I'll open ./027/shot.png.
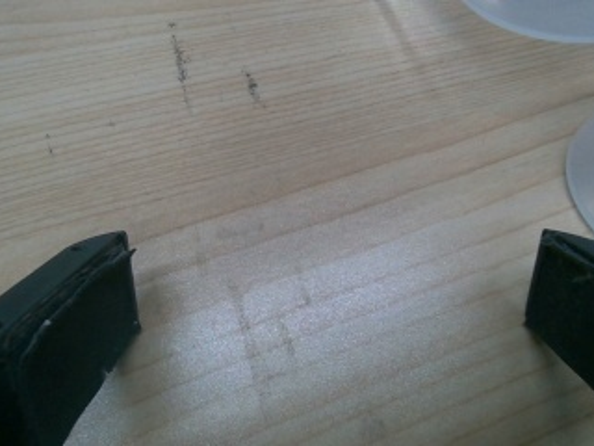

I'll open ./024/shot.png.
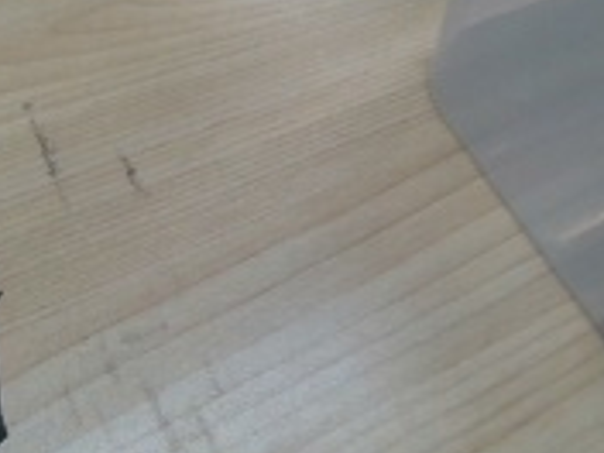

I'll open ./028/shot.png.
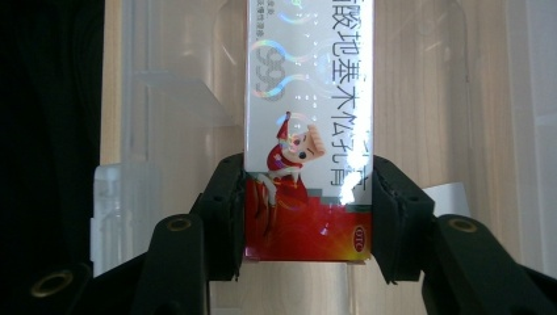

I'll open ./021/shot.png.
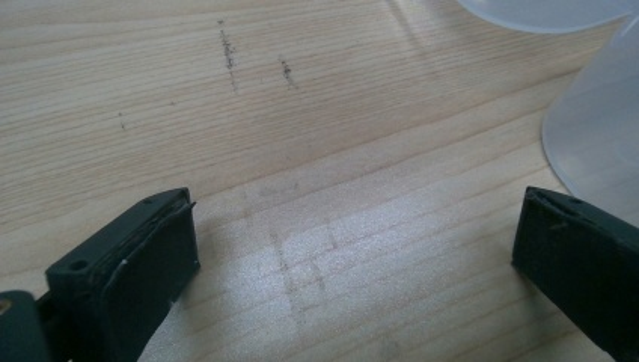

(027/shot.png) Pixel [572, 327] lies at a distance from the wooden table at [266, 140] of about 0.09 m.
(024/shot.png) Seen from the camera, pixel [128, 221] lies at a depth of 0.21 m.
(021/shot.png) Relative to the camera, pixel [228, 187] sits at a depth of 0.11 m.
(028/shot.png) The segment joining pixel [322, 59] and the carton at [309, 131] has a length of 0.02 m.
